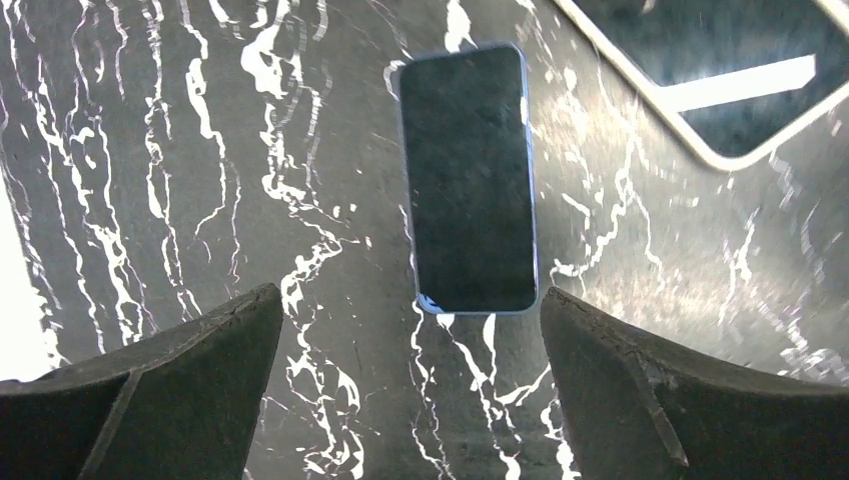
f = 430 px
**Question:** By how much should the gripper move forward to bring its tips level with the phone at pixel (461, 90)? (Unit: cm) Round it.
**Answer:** Roughly 13 centimeters

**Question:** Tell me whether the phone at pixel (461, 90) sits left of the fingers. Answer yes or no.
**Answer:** No

